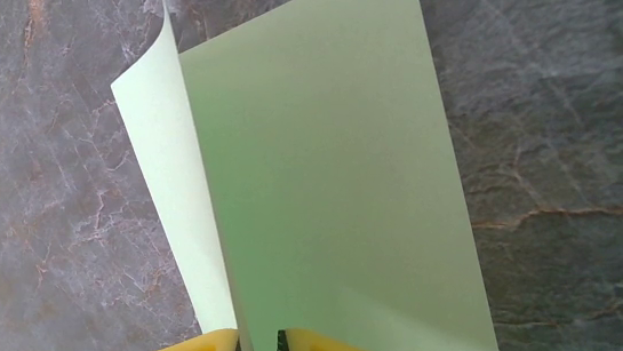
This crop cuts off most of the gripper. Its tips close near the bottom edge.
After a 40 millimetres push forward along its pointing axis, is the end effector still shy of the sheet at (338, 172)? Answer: No
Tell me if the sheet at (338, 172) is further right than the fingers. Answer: Yes
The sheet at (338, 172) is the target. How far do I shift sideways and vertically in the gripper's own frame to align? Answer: 16 millimetres right, 31 millimetres up
